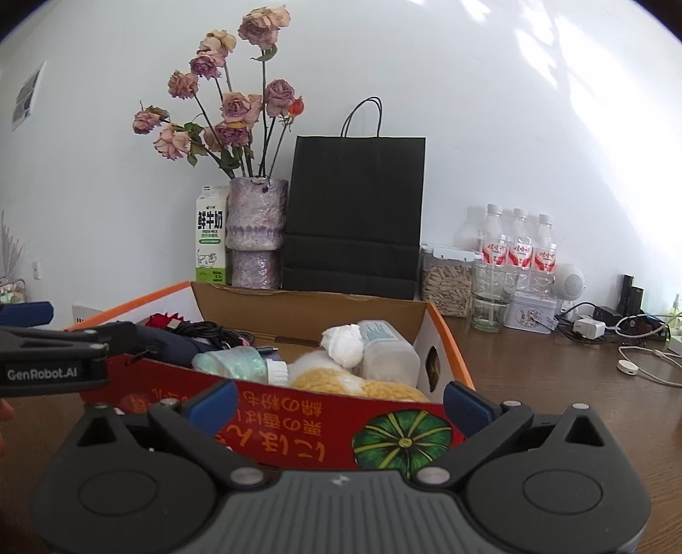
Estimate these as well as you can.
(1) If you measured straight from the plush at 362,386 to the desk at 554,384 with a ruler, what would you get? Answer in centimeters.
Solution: Straight line: 27.7 centimeters.
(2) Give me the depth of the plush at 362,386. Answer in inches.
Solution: The plush at 362,386 sits about 8.1 inches away.
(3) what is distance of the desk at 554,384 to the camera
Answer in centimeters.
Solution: 31.9 centimeters from the camera.
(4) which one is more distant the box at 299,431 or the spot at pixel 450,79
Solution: I think the spot at pixel 450,79.
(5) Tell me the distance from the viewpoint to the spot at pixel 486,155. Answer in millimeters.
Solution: Around 569 millimeters.
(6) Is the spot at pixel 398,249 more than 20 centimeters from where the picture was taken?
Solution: yes
